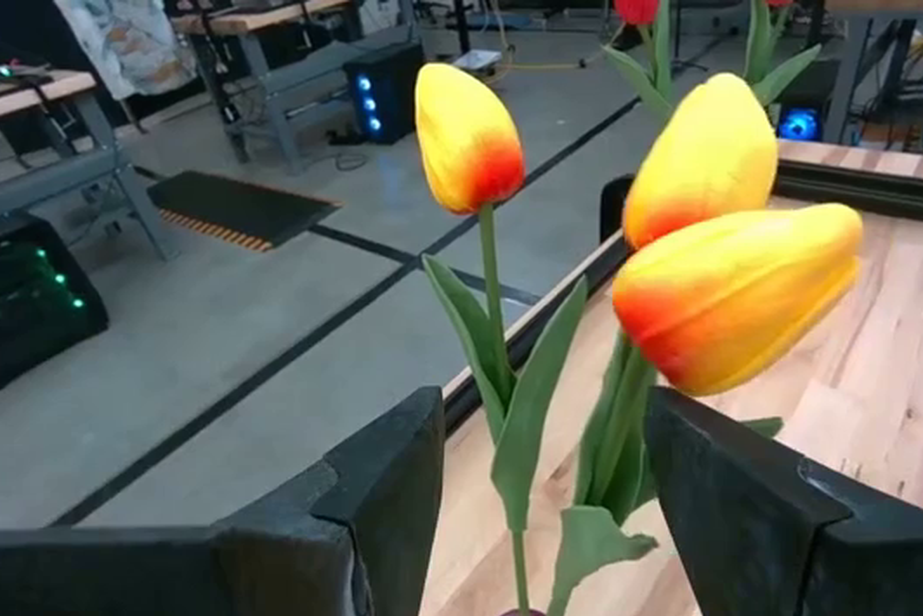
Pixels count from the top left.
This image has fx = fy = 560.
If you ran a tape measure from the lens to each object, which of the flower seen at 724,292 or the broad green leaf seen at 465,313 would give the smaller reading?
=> The flower
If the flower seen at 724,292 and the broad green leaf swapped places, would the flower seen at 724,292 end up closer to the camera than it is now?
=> No
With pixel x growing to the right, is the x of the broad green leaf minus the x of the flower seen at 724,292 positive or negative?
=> Negative
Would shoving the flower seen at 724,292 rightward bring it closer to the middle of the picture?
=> No
